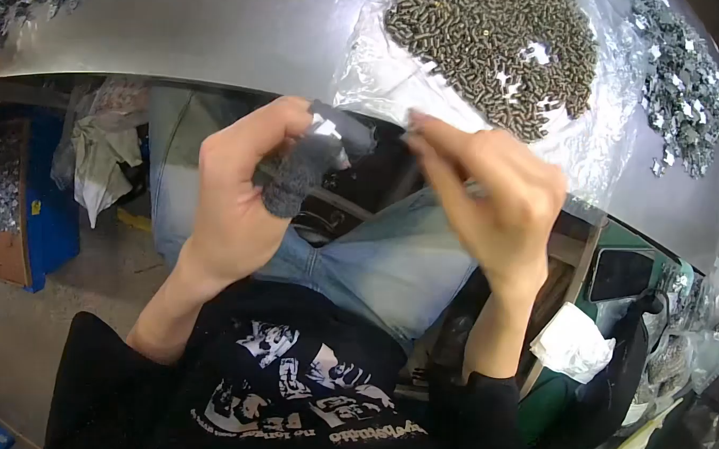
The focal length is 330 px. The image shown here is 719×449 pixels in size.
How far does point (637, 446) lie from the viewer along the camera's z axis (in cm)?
44.9

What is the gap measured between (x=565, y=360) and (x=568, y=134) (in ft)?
0.97

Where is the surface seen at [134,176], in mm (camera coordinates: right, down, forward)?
(-539, -123, 647)

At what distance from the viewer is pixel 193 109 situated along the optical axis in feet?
1.31

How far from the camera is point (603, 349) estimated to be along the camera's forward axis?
0.33m

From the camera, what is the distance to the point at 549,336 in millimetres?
353

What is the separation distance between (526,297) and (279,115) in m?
0.22

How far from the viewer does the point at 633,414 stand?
387mm

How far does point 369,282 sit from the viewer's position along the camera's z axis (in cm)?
47.6

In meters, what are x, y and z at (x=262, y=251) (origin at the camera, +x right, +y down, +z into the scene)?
(-0.059, 0.016, 0.192)

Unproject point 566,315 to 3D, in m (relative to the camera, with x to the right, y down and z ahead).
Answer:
(0.265, 0.113, 0.346)

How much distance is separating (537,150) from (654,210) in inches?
10.80

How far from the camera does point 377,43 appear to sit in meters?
0.26

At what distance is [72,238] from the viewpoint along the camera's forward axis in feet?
2.77

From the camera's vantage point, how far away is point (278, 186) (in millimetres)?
166
